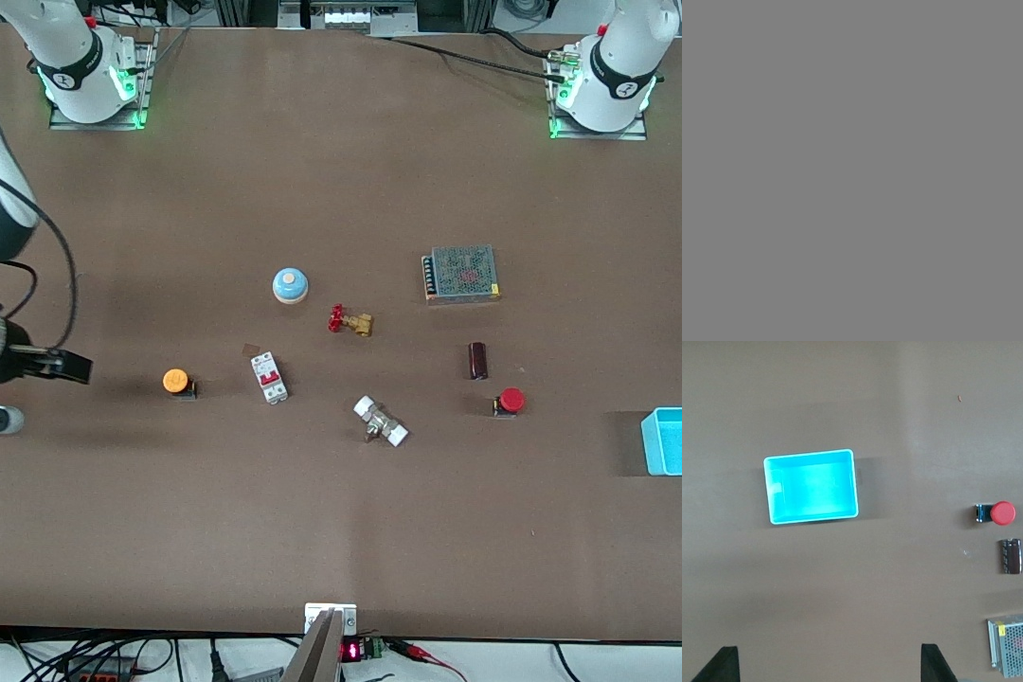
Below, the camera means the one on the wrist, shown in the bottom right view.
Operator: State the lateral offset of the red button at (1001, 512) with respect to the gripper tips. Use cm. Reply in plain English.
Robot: The lateral offset of the red button at (1001, 512) from the gripper fingertips is 24 centimeters to the right.
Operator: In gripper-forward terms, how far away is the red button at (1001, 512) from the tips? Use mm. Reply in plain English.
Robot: The axial distance from the jaws to the red button at (1001, 512) is 323 millimeters.
